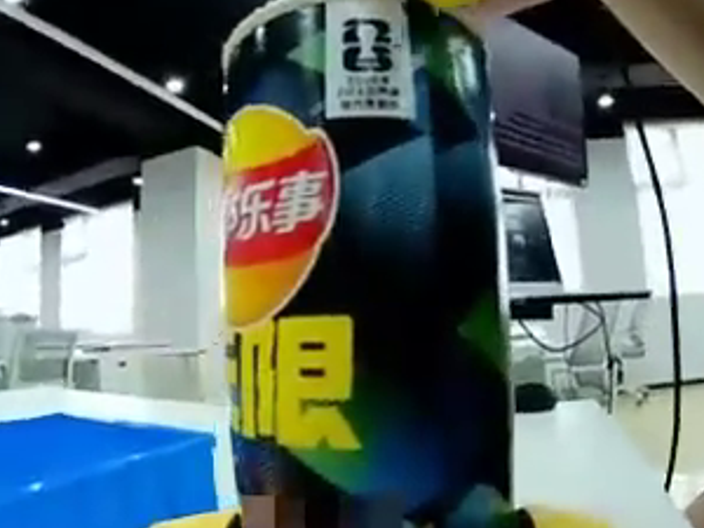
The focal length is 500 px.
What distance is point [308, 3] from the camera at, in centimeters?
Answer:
9.8 cm or so.
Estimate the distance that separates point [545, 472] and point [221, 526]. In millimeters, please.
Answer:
Straight line: 353 mm.
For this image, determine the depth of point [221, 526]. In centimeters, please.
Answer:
The depth is 9.4 cm.
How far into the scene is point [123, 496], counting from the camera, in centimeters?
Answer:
It's 20.2 cm away.
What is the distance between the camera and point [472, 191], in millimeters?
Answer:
97 mm from the camera.
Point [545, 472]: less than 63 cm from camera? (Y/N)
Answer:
Y
